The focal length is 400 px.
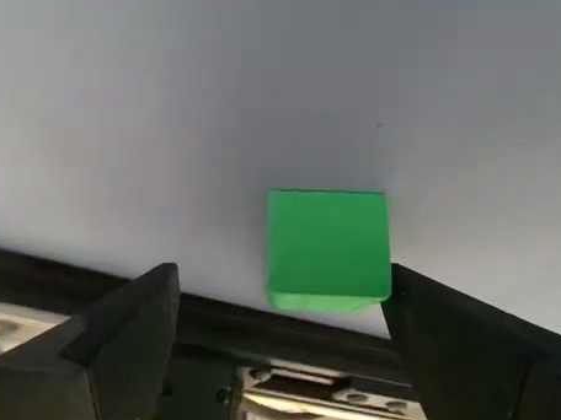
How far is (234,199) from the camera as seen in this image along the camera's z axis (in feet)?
0.359

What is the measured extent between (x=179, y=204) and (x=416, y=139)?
64mm

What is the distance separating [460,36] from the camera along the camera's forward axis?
72 mm

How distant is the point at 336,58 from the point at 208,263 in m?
0.085

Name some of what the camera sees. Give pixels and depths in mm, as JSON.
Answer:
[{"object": "green cube", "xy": [326, 247], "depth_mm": 103}]

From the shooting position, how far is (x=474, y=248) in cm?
12.4

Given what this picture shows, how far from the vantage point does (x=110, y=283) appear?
0.486 feet

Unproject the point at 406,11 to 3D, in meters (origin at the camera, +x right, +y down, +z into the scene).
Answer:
(0.021, -0.033, 0.068)

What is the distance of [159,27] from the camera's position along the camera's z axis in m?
0.071

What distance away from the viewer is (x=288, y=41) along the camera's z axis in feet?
0.238

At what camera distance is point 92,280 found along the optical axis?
0.147 meters

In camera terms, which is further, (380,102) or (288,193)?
(288,193)

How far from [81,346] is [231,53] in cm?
5.8

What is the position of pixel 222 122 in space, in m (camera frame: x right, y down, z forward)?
(-0.013, -0.020, 0.088)

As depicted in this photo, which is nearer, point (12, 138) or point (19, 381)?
point (19, 381)

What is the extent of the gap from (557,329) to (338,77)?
15.3 cm

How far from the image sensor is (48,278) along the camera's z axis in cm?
14.2

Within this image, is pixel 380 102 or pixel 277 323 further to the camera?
pixel 277 323
